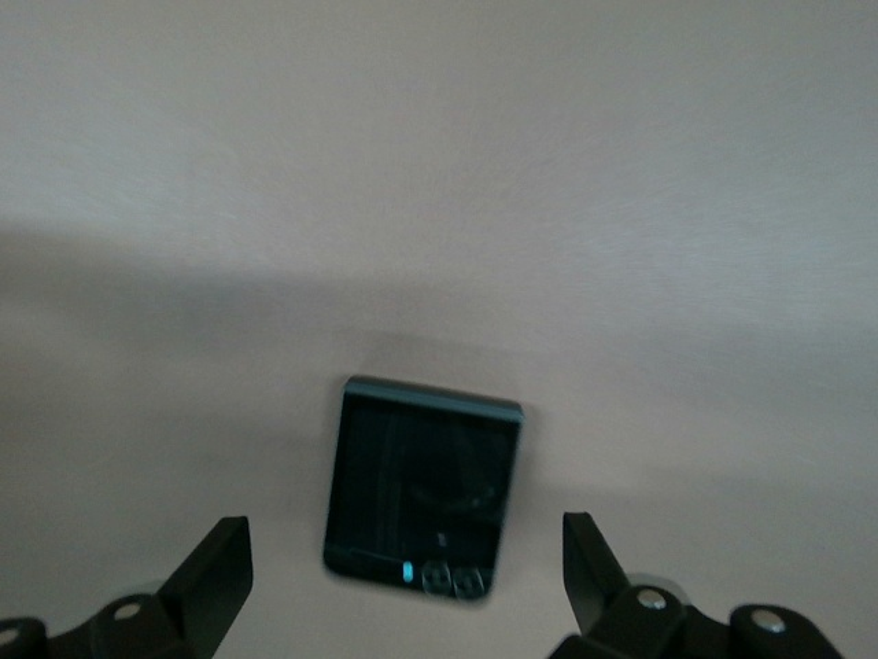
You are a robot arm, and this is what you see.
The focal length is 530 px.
From the image, the width of the black phone is estimated at 6.8 cm.
From the viewpoint of this photo, the black phone is 20.5 cm away.
